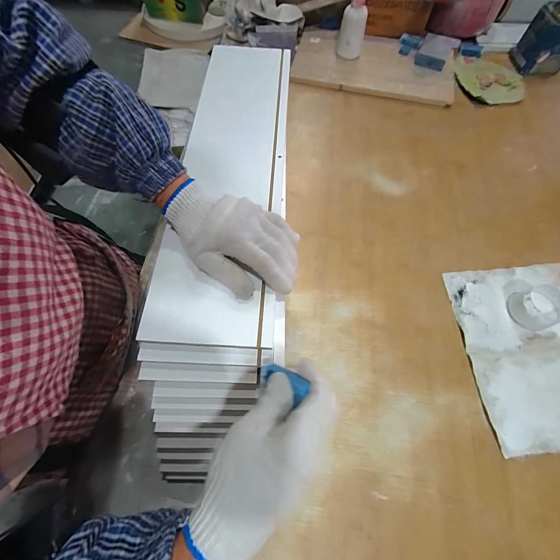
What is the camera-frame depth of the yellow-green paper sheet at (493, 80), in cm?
70.3
